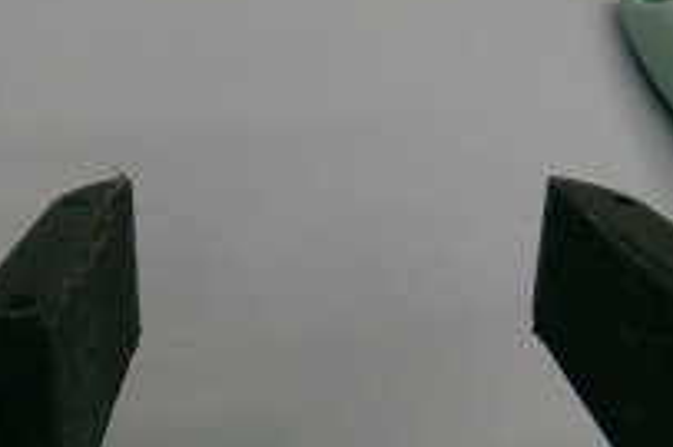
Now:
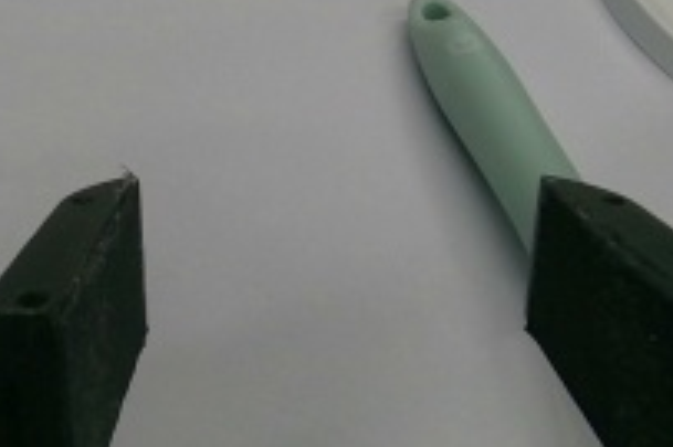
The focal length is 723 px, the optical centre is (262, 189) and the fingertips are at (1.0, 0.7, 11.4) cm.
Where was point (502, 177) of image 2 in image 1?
out of view
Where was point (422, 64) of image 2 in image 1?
[637, 45]
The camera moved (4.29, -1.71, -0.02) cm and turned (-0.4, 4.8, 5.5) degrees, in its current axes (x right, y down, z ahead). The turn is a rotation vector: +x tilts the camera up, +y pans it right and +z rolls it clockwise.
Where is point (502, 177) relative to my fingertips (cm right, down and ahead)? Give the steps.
Match in image 1: out of view, so can't triangulate
Estimated depth ≈ 19.7 cm
Right of the camera = (x - centre x) × depth / focal length = (502 - 262) × 19.7 / 723 = 6.5 cm
Down from the camera = (y - centre y) × depth / focal length = (177 - 189) × 19.7 / 723 = -0.3 cm
Offset = (right, down, depth) - fingertips = (6.5, -0.3, 19.7) - (1.0, 0.7, 11.4) = (5.5, -1.0, 8.3) cm
Between the fingers? no
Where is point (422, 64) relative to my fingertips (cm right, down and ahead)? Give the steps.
Match in image 1: (637, 45)
Lens distortion: small
Corrected for the turn = (637, 45) rotated by (0.4, -4.8, -5.5) degrees = (549, 14)
Disparity in x = 549 - 422 = 127 px
Pixels from centre = 549 - 262 = 287 px
Depth = (focal length × move right - pixels from centre × move ahead) / disparity = (723 × 4.29 - 287 × (-0.02)) / 127 = (3101.67 - (-5.74)) / 127 = 3107.41 / 127 = 24.5 cm
Right of the camera = (x - centre x) × depth / focal length = (422 - 262) × 24.5 / 723 = 5.4 cm
Down from the camera = (y - centre y) × depth / focal length = (64 - 189) × 24.5 / 723 = -4.2 cm
Offset = (right, down, depth) - fingertips = (5.4, -4.2, 24.5) - (1.0, 0.7, 11.4) = (4.4, -4.9, 13.1) cm
Between the fingers? no
